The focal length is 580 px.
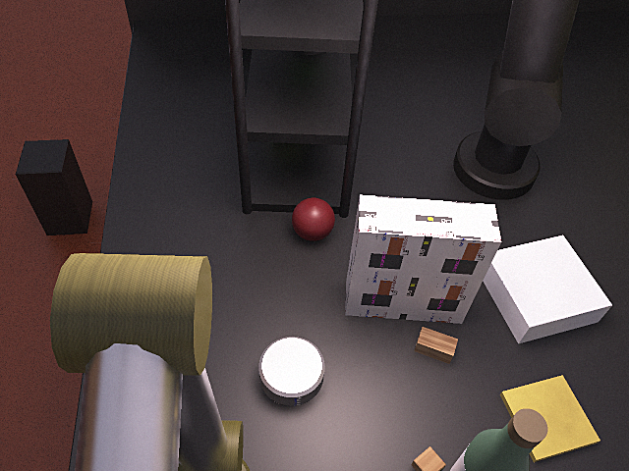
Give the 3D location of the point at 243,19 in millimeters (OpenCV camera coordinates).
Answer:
(-88, -266, 719)

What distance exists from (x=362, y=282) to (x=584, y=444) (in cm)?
34.0

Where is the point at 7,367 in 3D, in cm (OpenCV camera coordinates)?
(-92.3, 39.7, 175.8)

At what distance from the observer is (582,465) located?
0.721m

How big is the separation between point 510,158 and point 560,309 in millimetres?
271

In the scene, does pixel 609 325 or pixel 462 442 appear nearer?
pixel 462 442

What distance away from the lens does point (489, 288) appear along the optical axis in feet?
2.849

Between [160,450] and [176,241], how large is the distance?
653 millimetres

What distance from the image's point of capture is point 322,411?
0.749m

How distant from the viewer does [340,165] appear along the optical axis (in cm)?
99.9

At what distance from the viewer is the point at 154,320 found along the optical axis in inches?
11.04

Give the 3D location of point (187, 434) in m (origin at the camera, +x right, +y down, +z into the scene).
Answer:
(-0.093, 0.145, 0.426)

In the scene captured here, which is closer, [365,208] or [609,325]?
[365,208]

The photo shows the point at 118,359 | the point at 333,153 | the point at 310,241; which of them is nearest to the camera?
the point at 118,359

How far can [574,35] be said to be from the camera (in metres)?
1.308

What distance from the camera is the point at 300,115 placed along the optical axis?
84.4 cm

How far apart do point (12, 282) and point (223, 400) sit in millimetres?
1487

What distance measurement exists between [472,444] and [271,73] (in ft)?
1.970

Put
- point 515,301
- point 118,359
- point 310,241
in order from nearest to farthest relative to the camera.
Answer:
point 118,359
point 515,301
point 310,241

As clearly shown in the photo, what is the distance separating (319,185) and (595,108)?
599 millimetres

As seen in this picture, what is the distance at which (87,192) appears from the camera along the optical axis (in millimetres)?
2112

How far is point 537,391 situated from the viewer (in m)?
0.769

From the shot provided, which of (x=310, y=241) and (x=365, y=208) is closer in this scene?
(x=365, y=208)
